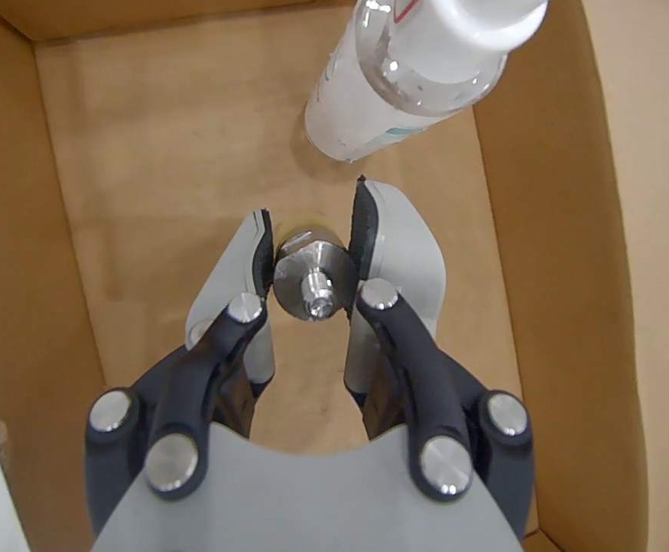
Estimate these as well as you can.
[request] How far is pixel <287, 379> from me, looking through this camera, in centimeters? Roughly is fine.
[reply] 19
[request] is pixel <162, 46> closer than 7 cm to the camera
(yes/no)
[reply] no
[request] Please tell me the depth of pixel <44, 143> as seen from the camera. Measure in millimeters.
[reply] 143
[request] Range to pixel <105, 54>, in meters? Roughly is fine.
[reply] 0.15
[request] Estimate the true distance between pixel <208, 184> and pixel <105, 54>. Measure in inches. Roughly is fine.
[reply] 3
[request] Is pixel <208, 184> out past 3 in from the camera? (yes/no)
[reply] yes
